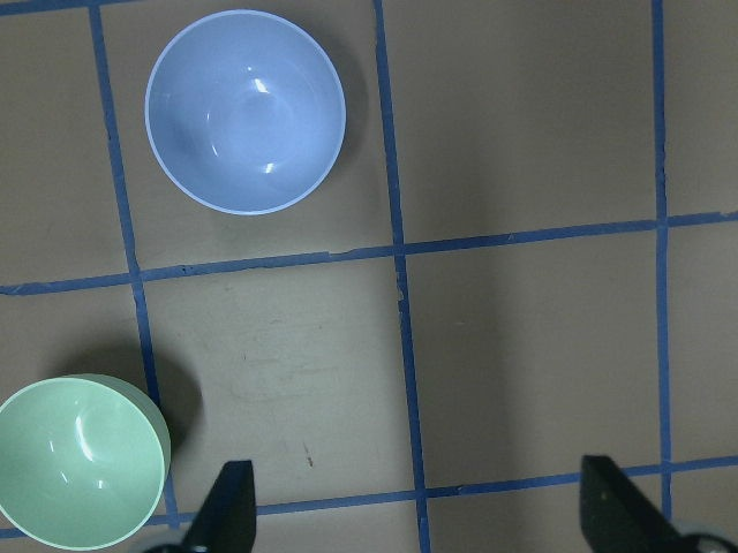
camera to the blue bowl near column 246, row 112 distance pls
Approximately 462 mm.
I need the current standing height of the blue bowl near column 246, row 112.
Approximately 62 mm.
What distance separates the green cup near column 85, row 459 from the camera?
Approximately 498 mm.
